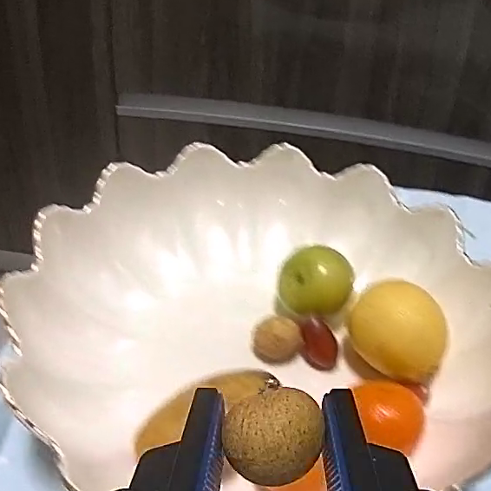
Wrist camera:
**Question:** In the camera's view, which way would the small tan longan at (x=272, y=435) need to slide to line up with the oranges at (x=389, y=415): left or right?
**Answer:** right

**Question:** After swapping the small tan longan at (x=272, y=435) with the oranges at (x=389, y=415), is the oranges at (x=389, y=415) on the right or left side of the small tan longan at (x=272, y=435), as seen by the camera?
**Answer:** left

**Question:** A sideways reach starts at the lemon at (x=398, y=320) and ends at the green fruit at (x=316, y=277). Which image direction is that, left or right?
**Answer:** left

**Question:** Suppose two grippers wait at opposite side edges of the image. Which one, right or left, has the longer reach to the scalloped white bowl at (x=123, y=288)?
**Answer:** right

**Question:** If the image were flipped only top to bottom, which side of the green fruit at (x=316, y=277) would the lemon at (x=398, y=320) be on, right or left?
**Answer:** right

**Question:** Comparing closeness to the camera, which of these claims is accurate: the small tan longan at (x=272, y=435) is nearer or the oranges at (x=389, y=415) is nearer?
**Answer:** the small tan longan is nearer

